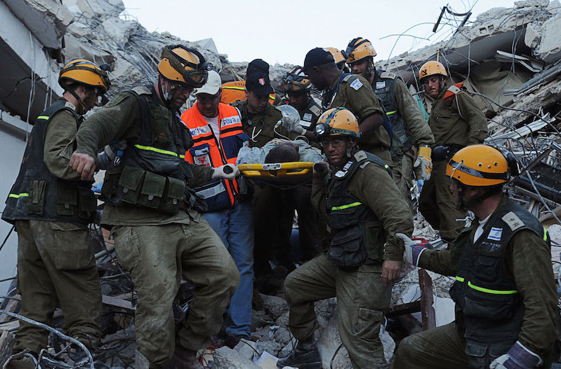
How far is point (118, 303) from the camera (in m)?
3.951
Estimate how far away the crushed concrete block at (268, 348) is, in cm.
423.4
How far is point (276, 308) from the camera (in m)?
4.785
